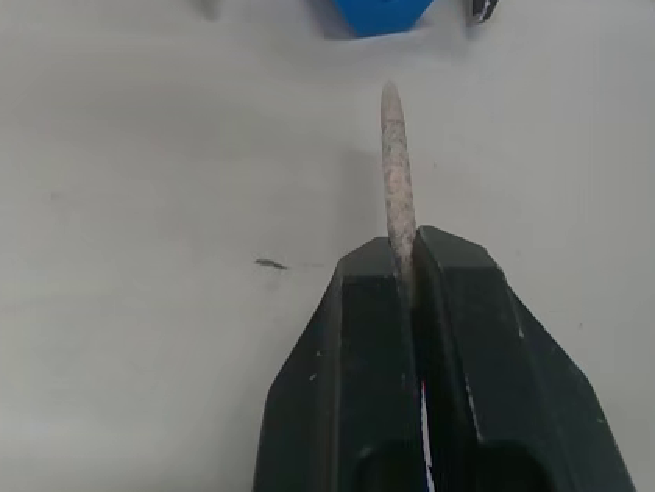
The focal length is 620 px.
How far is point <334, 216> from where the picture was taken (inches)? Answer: 5.5
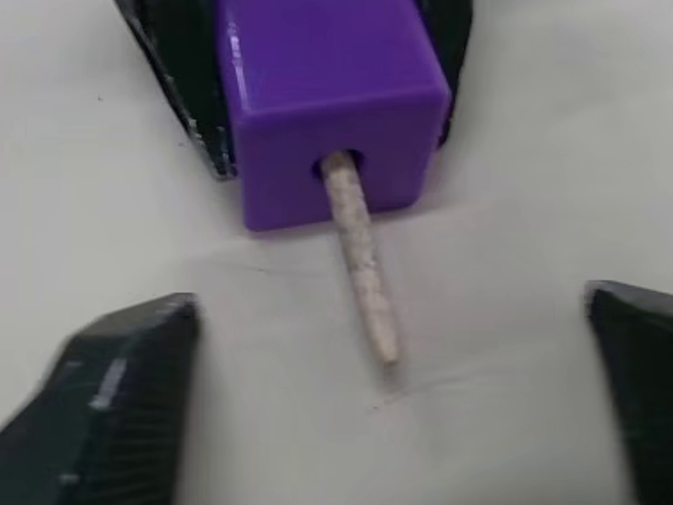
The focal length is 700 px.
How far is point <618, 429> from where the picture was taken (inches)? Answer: 3.7
